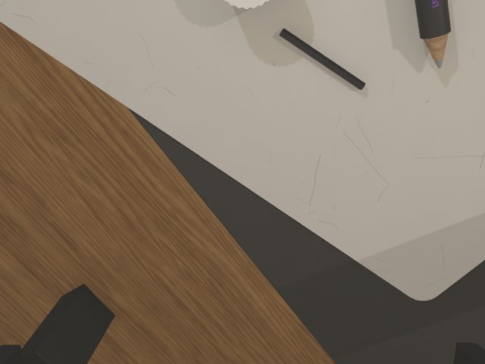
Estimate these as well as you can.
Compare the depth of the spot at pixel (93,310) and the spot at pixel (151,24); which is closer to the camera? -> Should be the spot at pixel (151,24).
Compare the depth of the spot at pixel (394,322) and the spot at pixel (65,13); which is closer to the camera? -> Should be the spot at pixel (65,13).
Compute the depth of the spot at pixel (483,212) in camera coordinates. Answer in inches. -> About 12.7 inches.
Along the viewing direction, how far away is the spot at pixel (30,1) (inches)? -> About 12.2 inches from the camera.
